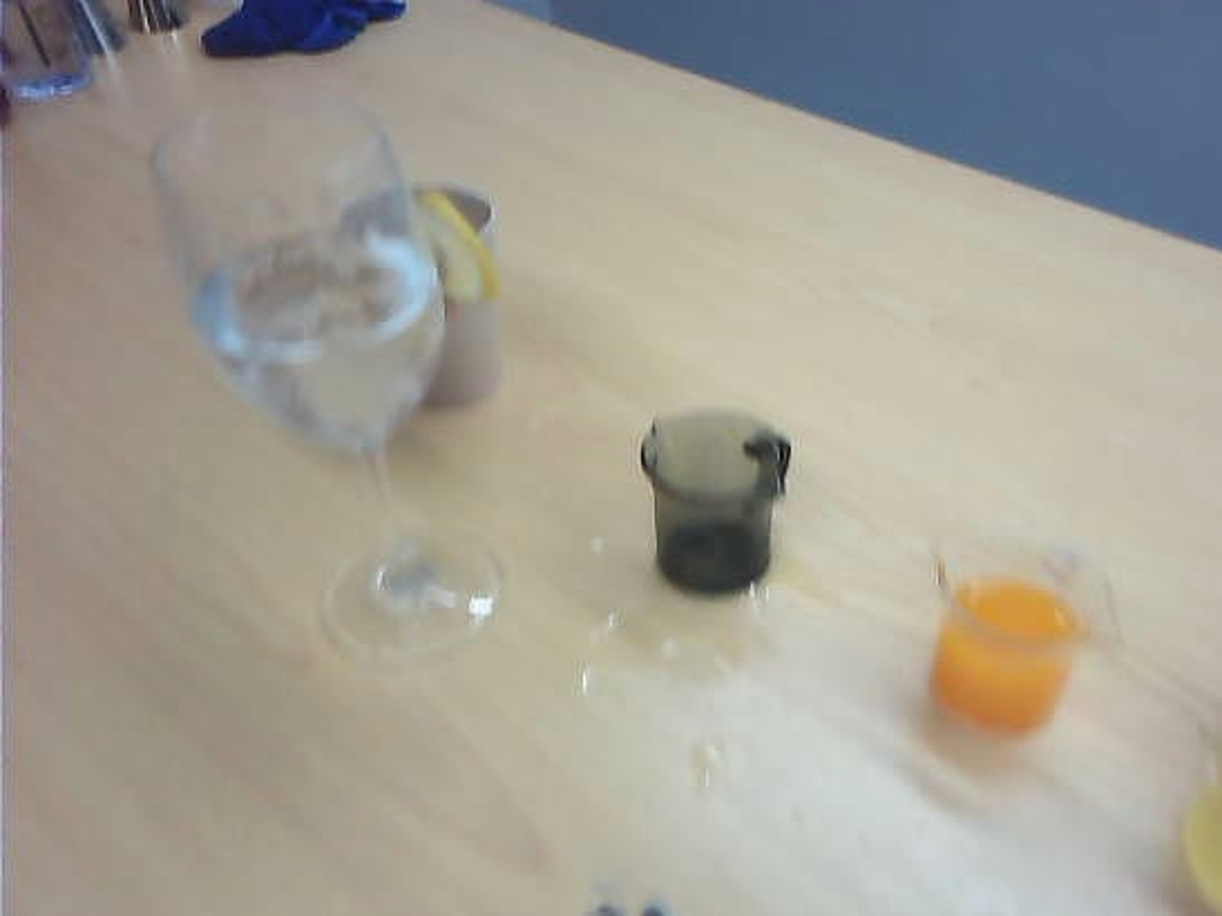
Give me a length estimate for the cup seen at (x=718, y=463). [metres] -> About 0.077 metres
Where along the depth axis is the cup seen at (x=718, y=463), counting from the camera? [metres] -> About 0.437 metres
Can you estimate how far the cup seen at (x=718, y=463) is from the lemon slice seen at (x=470, y=273)? [metres] -> About 0.141 metres
